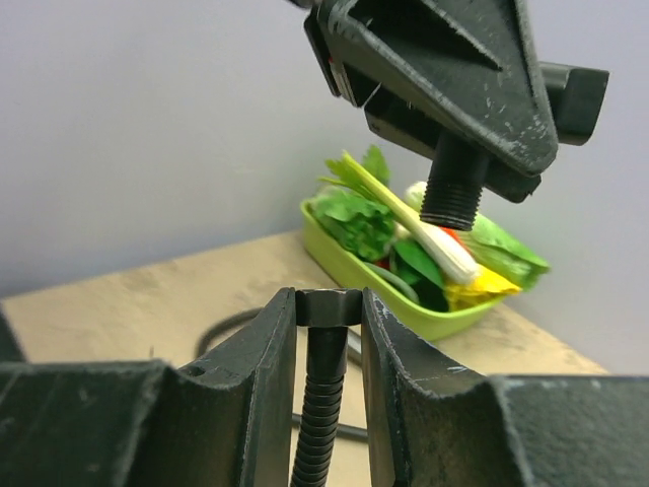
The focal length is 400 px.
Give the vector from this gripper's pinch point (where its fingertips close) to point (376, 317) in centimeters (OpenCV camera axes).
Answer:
(1.4, 0.1, -3.8)

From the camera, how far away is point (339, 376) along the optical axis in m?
0.144

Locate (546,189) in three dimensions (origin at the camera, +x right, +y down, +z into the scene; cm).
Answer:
(37.3, -10.5, 69.1)

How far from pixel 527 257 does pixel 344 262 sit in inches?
11.52

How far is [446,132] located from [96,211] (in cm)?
52.4

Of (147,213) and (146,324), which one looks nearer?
(146,324)

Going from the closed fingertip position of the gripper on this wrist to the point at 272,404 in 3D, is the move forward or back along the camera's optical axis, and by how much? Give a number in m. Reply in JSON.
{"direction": "back", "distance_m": 0.067}

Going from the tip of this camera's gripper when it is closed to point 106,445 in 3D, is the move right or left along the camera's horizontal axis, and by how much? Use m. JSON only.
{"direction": "left", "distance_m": 0.016}

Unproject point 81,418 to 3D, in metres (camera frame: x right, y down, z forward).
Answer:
(-0.020, 0.013, 0.031)

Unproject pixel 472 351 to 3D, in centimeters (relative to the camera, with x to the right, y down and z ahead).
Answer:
(21.8, 15.9, 62.1)

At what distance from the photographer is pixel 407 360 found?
81mm

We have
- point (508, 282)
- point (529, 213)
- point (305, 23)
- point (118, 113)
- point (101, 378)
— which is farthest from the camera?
point (529, 213)

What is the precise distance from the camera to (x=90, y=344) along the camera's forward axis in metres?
0.442

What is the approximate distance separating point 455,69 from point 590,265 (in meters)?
0.676

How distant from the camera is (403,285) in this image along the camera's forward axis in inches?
22.24

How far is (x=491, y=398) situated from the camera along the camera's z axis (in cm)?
3.5

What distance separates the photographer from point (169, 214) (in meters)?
0.609

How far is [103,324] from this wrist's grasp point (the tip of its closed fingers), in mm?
426

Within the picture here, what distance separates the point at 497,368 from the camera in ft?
1.981

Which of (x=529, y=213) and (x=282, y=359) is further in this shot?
(x=529, y=213)

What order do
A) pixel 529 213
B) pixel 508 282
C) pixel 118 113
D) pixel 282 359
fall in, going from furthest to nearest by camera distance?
pixel 529 213
pixel 508 282
pixel 118 113
pixel 282 359

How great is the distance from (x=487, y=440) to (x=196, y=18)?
22.57 inches

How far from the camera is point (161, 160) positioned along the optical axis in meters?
0.556

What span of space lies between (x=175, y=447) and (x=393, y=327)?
2.72 inches

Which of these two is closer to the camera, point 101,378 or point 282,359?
point 101,378

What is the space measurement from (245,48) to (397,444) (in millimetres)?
598

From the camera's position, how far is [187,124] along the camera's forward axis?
55.5 cm
